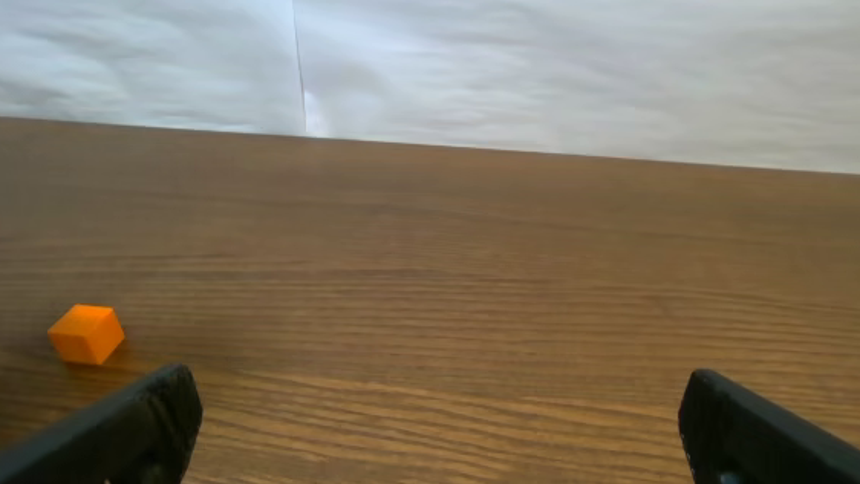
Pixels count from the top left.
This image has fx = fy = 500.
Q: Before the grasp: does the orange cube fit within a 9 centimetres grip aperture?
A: Yep
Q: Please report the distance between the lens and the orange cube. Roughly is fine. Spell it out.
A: Thirty-one centimetres
